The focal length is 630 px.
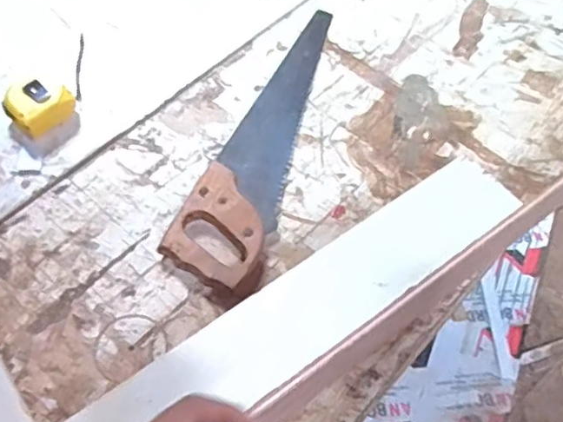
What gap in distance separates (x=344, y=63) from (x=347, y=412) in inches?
18.94

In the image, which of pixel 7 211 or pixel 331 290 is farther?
pixel 7 211

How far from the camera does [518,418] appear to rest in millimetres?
1408

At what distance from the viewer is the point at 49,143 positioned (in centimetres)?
76.1

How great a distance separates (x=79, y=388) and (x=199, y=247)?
188 millimetres

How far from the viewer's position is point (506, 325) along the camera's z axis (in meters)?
1.534

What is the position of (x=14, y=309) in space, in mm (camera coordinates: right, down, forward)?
(-284, 105, 655)

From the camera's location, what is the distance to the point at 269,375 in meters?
0.535

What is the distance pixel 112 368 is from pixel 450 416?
3.230ft

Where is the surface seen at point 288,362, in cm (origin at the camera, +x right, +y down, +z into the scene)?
(0.6, 13.1, 54.2)

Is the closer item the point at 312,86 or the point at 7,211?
the point at 7,211

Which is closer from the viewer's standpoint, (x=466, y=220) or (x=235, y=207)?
(x=466, y=220)

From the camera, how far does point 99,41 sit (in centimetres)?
85.4

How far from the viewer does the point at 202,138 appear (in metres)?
0.791

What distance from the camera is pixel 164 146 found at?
0.782 meters

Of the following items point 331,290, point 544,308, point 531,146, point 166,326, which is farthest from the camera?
point 544,308

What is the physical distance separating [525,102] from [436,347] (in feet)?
2.566

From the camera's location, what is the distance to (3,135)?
2.492ft

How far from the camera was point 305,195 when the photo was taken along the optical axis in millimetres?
753

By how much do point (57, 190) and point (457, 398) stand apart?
3.442 ft

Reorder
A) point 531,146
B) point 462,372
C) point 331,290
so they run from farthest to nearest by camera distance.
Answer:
point 462,372 → point 531,146 → point 331,290

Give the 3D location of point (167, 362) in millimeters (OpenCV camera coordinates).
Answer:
(-98, 129, 531)

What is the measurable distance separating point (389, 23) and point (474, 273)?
0.418 metres
